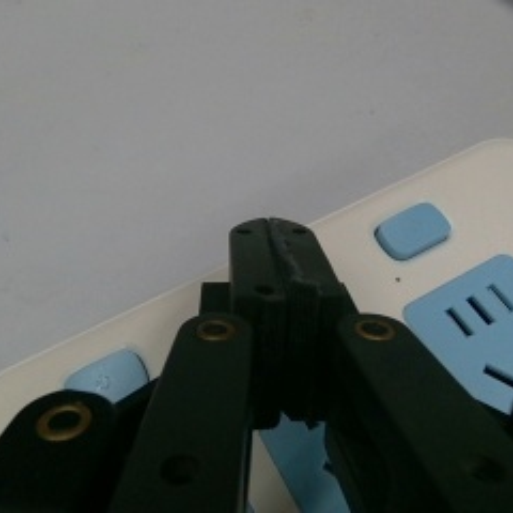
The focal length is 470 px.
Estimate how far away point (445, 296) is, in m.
0.111
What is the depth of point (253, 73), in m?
0.196
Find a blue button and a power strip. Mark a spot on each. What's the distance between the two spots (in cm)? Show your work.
Blue button: at (415, 229), depth ≈ 11.8 cm
Power strip: at (482, 251), depth ≈ 11.6 cm
Offset across the image ≈ 1.7 cm
Depth offset = 11.8 − 11.6 = 0.2 cm
Straight-line distance = √(offset across the image² + depth offset²) = √(1.7² + 0.2²) = 1.7 cm
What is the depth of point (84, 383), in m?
0.102
